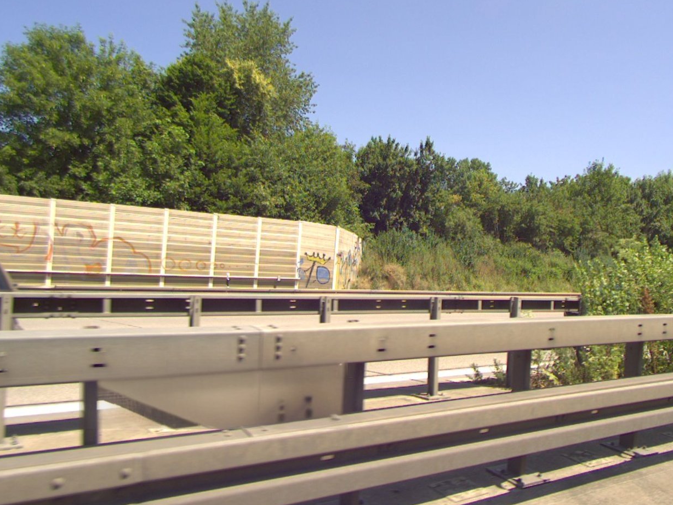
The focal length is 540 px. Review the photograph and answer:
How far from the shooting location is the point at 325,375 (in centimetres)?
293

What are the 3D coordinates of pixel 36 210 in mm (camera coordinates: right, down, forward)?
(-10755, -1422, 19744)

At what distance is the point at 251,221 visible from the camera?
77.9ft

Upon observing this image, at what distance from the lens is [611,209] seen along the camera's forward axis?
155ft

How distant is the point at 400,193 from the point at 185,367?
36939mm

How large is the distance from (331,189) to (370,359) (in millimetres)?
27857

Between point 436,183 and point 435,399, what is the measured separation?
3550cm

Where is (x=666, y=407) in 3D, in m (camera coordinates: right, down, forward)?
(2.43, 1.10, 3.87)

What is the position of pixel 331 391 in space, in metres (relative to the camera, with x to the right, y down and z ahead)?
(-0.03, 0.72, 2.87)

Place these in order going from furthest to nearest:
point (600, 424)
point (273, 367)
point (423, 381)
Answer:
point (423, 381)
point (600, 424)
point (273, 367)

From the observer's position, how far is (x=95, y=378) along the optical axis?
2.12 m

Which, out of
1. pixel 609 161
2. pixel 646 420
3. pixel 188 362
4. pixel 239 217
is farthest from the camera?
pixel 609 161

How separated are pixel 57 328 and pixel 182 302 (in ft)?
7.35

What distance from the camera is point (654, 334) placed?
420 cm

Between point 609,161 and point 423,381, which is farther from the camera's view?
point 609,161

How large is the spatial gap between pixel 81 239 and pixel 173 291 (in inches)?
703

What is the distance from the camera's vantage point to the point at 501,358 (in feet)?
11.7

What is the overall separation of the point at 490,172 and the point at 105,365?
4441 cm

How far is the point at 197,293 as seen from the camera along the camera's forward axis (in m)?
4.62

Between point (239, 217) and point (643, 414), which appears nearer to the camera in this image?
point (643, 414)

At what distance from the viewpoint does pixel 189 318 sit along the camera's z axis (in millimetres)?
4545

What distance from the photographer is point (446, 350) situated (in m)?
3.01

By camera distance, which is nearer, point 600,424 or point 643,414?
point 600,424
